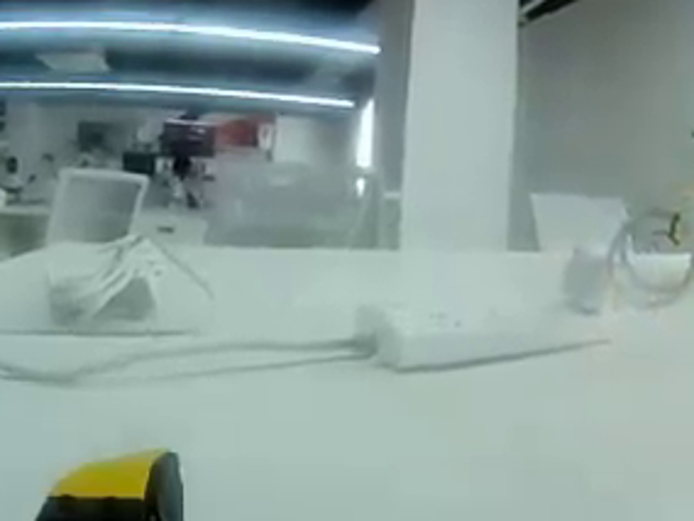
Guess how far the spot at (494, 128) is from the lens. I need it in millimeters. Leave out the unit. 3014
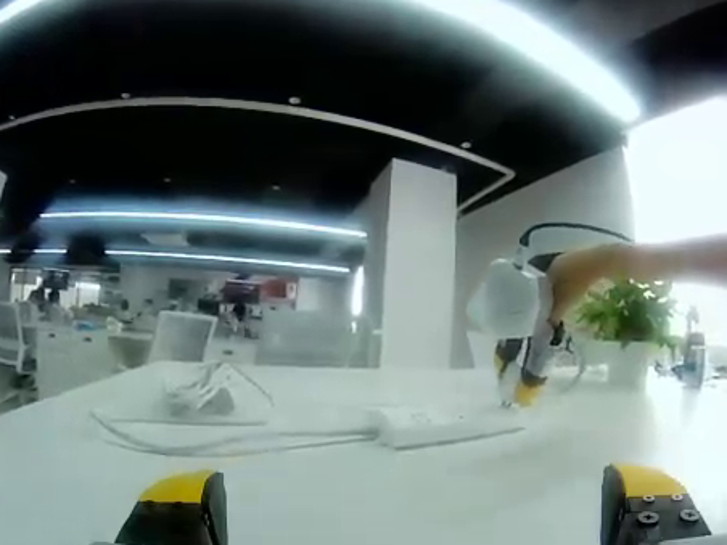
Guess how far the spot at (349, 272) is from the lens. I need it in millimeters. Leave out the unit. 5031
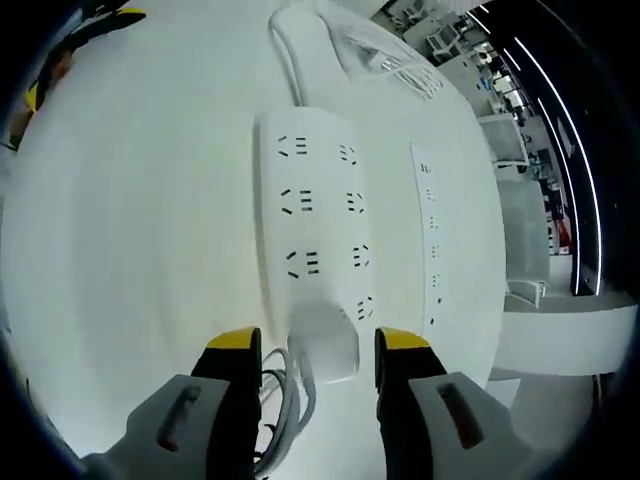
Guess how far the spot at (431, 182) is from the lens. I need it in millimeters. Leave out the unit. 298
